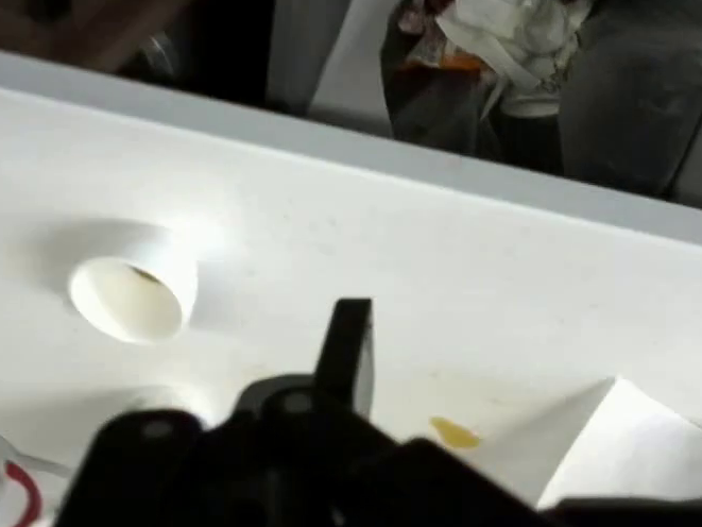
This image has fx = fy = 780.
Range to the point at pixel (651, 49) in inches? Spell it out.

Twenty-seven inches

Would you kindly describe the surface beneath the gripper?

It is a plain, smooth white surface with a grey edge along its upper side.

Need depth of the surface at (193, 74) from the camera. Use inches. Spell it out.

Twenty-six inches

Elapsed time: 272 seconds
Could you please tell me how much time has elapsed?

272 seconds

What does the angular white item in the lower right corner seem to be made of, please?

Paper or thin card

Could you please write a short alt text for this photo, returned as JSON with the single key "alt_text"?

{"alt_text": "A dark gripper over a pale surface with a white cup, a yellowish spot and a folded white sheet, beside a darker area holding crumpled items."}

